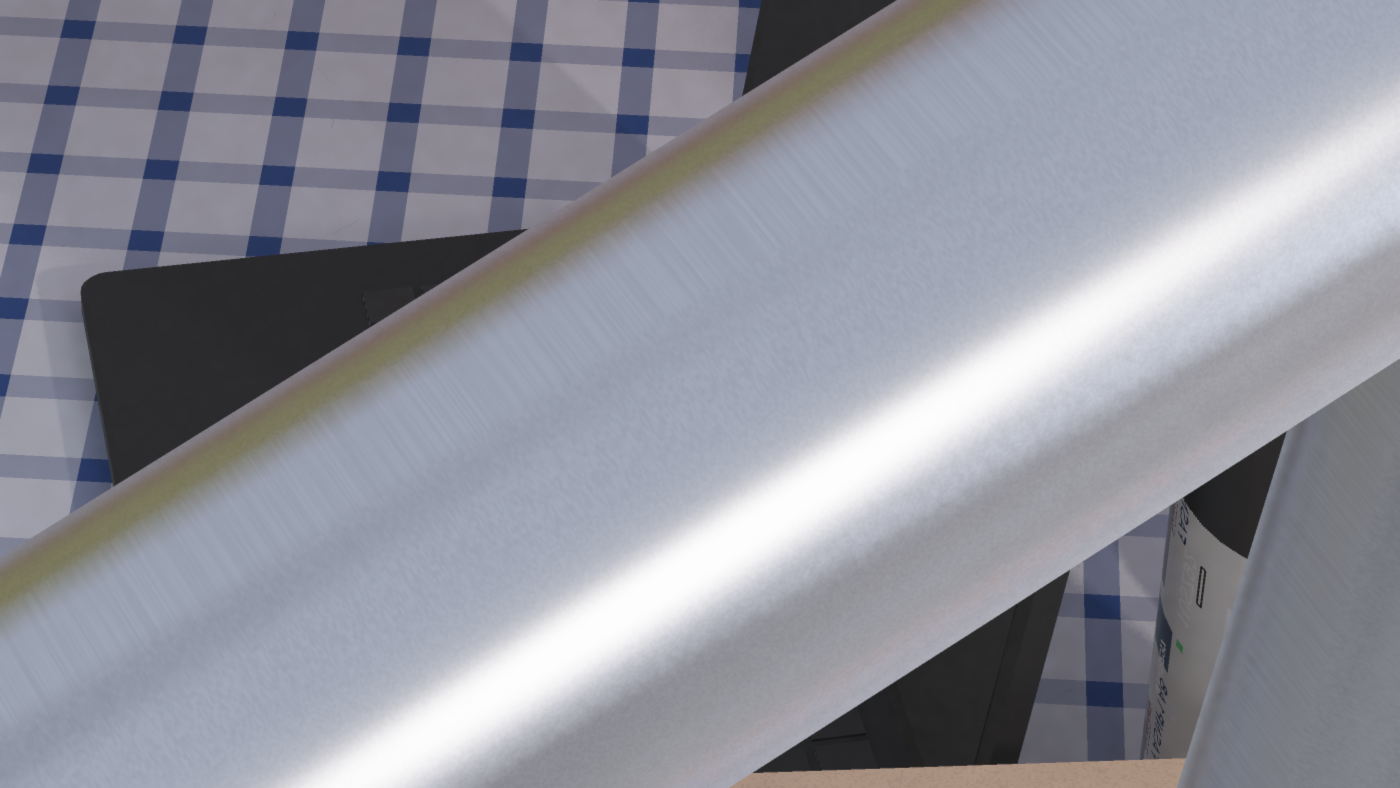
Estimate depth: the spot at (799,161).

23.1 inches

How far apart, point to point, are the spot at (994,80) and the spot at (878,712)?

33.6 inches

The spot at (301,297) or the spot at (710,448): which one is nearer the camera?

the spot at (710,448)

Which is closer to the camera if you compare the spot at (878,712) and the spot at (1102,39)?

the spot at (1102,39)

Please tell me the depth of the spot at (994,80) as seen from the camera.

23.1 inches

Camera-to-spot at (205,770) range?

22.2 inches

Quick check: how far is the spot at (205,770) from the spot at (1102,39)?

5.3 inches

